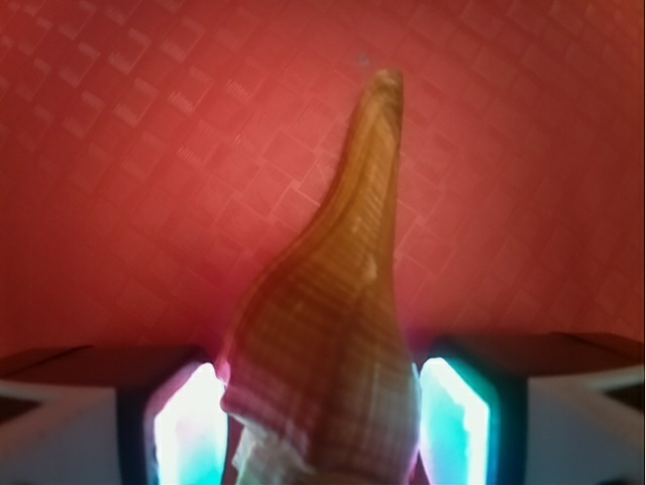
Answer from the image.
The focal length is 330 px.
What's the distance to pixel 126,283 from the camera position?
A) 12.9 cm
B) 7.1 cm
B
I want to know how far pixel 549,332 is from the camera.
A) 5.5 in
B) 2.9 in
B
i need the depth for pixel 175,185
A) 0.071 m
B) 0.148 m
A
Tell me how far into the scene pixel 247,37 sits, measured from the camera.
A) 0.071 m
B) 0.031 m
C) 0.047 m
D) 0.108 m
A
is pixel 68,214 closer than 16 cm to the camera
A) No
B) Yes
B
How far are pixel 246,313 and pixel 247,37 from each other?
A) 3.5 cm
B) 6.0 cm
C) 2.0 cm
B
